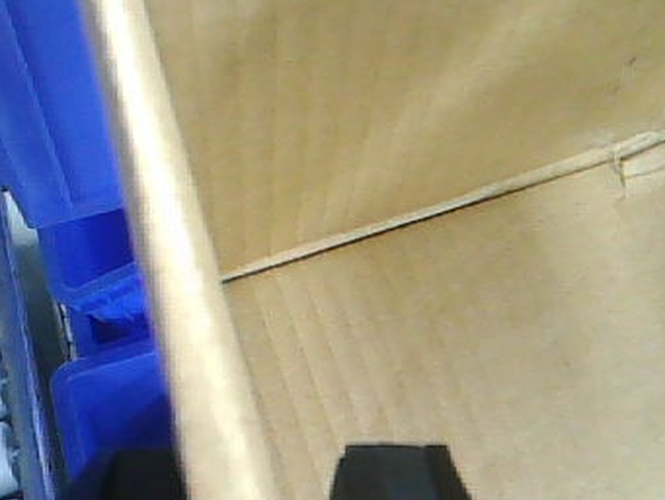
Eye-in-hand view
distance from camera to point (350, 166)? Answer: 26.4 centimetres
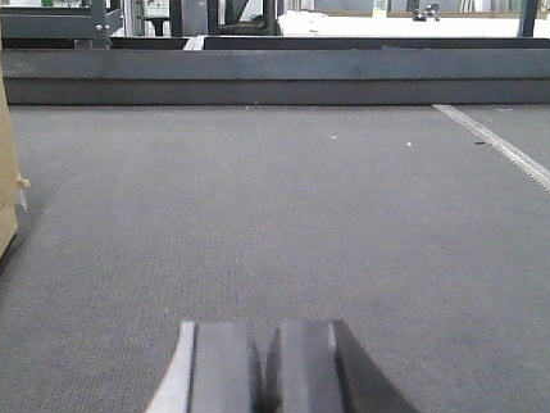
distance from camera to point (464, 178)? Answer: 66.5 centimetres
